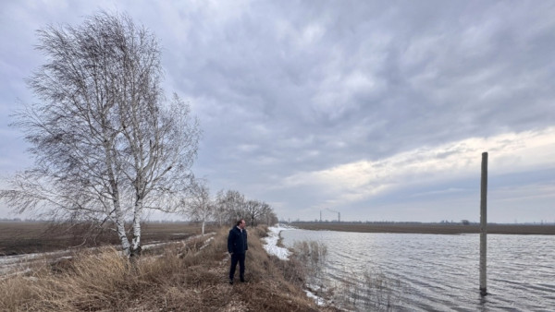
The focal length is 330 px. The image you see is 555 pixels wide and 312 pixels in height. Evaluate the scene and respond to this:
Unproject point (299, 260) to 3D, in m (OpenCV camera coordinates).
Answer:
(1.69, 8.18, 25.75)

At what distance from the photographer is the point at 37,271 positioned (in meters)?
9.75

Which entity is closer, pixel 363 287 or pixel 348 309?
pixel 348 309

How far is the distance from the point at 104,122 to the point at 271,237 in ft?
150

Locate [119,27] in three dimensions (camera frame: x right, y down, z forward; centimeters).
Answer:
(-653, -534, 1368)

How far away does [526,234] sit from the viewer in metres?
77.9

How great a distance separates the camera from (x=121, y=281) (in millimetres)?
9219

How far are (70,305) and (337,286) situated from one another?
1273cm

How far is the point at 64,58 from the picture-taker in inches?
487

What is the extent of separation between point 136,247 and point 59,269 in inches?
105

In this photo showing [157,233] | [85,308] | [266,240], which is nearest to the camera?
[85,308]

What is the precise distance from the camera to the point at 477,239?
196 feet

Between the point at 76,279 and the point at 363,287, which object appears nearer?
the point at 76,279

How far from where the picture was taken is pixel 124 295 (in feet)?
28.3

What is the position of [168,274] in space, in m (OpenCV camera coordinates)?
(-3.43, 3.75, 10.42)

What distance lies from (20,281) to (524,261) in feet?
109

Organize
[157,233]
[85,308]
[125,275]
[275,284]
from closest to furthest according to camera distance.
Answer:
[85,308] < [125,275] < [275,284] < [157,233]

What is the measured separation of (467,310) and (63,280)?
14279 mm

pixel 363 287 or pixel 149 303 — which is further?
pixel 363 287

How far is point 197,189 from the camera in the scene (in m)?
16.4

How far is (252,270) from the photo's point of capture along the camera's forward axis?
43.6 feet

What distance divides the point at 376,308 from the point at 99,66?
14706 millimetres

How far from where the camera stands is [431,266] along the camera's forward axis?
81.8 feet
